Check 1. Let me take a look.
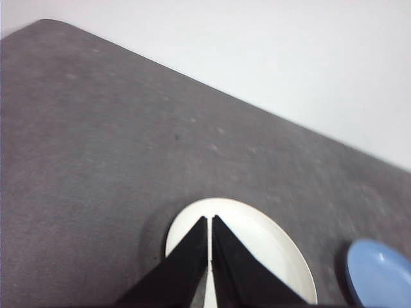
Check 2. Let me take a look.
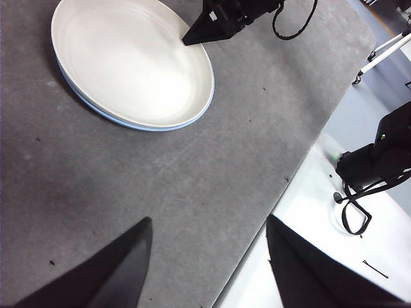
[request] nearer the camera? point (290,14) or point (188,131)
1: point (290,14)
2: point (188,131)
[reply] 2
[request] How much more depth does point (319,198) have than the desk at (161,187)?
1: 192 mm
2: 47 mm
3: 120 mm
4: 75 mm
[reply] 3
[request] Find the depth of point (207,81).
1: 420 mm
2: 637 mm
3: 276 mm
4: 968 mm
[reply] 1
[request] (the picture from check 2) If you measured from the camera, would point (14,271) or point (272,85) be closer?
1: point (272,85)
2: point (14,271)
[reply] 2
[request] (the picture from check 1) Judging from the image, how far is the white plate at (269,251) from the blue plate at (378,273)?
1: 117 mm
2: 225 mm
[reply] 2
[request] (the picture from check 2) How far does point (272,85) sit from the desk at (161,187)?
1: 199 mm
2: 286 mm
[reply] 2
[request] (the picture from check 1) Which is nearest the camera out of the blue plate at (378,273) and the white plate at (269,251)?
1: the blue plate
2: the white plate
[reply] 2
